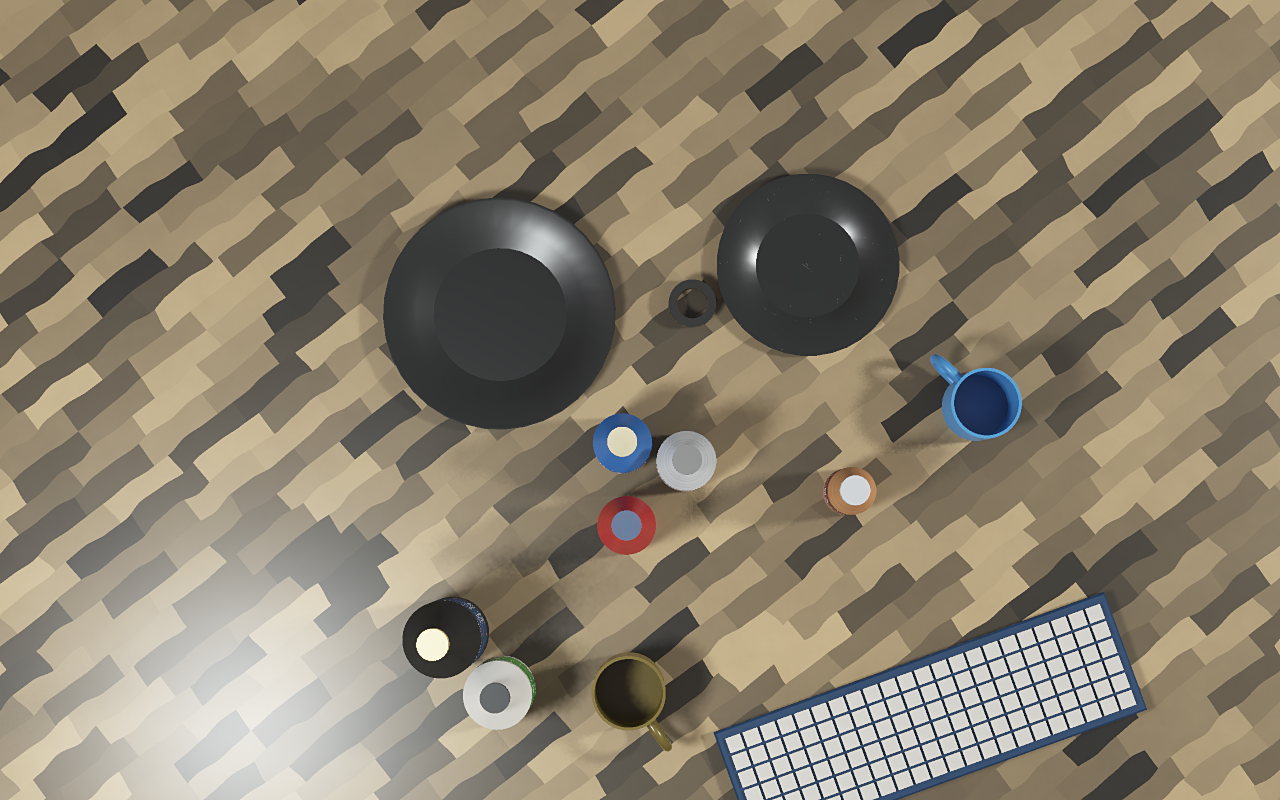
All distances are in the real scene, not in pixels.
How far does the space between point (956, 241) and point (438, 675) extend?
2.363 feet

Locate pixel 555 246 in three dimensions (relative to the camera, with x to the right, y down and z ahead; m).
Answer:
(-0.089, -0.161, 3.037)

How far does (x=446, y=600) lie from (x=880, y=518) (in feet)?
1.56

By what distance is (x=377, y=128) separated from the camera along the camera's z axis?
3053 mm

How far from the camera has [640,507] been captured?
9.587ft

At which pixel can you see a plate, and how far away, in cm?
(808, 264), 304.3 cm

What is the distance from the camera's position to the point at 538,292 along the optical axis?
304.2 centimetres

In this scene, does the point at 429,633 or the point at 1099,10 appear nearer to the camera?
the point at 429,633

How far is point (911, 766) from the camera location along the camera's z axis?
3.01m

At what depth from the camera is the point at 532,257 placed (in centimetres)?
304.4

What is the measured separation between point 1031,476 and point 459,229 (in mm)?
654

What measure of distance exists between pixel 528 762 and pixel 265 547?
14.02 inches

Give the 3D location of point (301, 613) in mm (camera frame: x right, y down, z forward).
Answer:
(-355, 224, 3032)

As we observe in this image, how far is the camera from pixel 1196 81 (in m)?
3.06

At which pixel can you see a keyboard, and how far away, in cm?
(941, 713), 301.0 cm

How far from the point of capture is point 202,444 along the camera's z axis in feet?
9.97

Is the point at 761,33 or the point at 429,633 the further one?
the point at 761,33

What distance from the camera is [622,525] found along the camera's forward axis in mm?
2889
